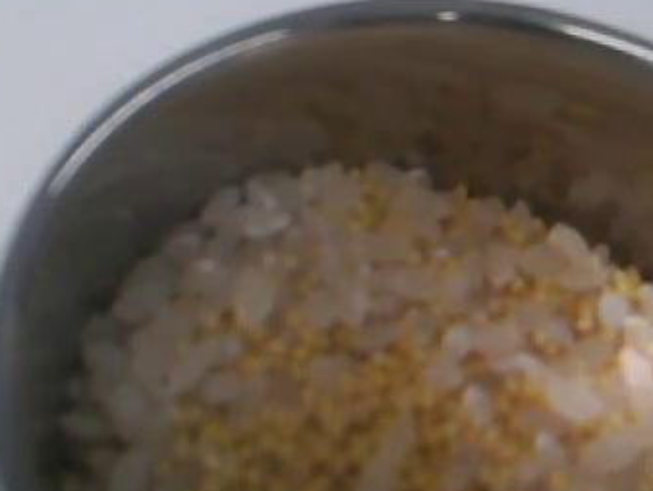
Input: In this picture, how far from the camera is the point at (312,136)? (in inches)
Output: Around 4.4 inches.
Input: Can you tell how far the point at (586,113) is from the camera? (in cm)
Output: About 10.3 centimeters.
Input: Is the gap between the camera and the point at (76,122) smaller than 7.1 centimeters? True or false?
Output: False.
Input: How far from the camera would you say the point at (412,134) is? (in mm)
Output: It's 112 millimeters away.
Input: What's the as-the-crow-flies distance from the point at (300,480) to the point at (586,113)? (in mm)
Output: It's about 50 millimeters.
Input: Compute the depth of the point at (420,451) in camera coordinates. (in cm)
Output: 8.9 centimeters from the camera.
